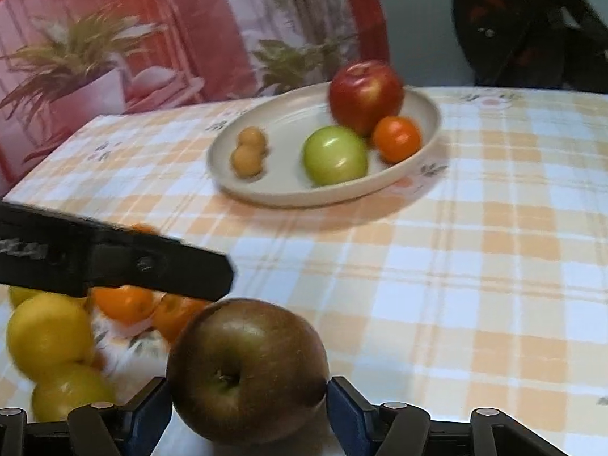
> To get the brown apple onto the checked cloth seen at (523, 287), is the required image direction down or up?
Up
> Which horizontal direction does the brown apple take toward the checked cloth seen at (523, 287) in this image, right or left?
Right
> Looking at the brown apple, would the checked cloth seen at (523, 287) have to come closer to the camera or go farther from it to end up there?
Closer
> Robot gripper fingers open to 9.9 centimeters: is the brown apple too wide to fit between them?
No
